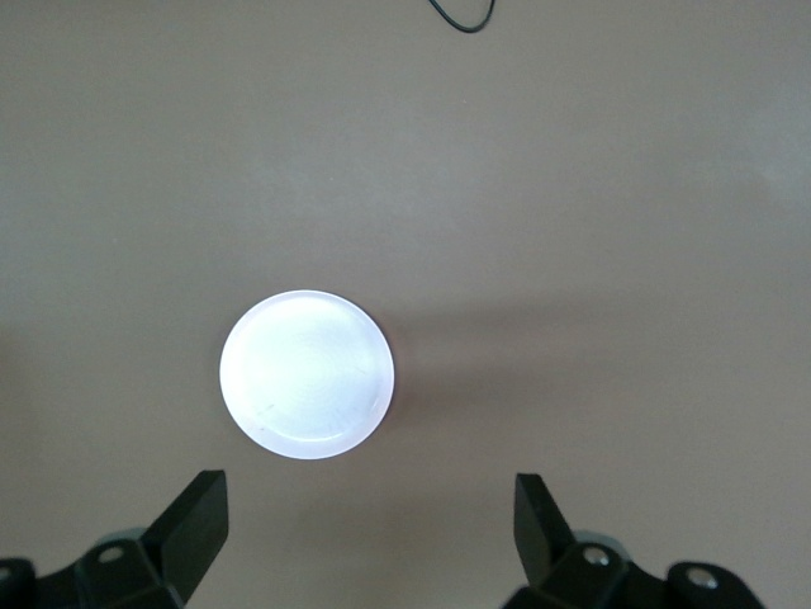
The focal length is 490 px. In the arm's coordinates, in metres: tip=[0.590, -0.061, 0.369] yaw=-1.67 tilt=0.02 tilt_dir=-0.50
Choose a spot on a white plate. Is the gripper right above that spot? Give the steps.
White plate: pixel (306, 364)
Spot straight below the gripper: (392, 328)
Error right in the picture ≈ -0.096 m
Error up in the picture ≈ -0.038 m
Picture right, in the arm's axes = (cos(yaw), sin(yaw)) = (cos(-1.67), sin(-1.67)) = (-0.099, -0.995)
Picture up, in the arm's axes = (-sin(yaw), cos(yaw)) = (0.995, -0.099)
Move = error right × picture right + error up × picture up = -0.096 × (-0.099, -0.995) + (-0.038) × (0.995, -0.099) = (-0.028, 0.099) m
Goal = tip + move = (0.590, -0.061) + (-0.028, 0.099) = (0.562, 0.038) m
Length of the move = √((-0.028)² + 0.099²) = 0.103 m
Lined up (within 0.02 m)? 0.103 ≥ 0.02, so no
